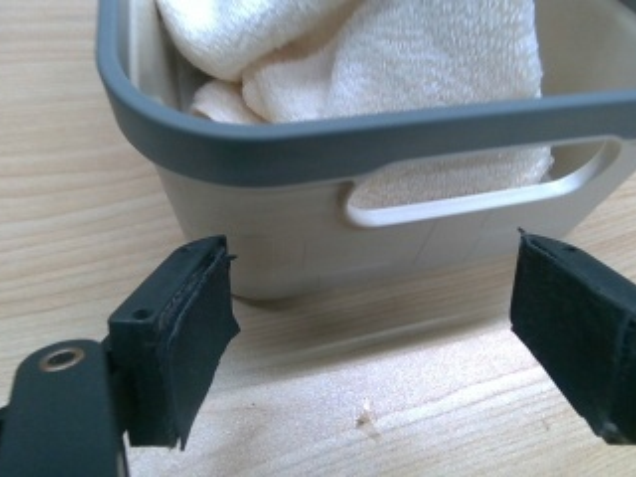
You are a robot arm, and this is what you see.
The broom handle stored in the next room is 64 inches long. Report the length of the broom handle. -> The broom handle is 64 inches long.
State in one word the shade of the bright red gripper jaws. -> Black
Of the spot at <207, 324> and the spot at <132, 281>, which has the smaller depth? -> the spot at <207, 324>
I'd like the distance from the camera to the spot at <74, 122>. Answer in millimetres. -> 216 mm
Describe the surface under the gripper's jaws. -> light wood-grain surface
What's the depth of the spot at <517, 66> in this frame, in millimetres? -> 115 mm
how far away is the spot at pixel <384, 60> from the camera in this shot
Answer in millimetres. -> 125 mm
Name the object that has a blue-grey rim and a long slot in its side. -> a plastic basket
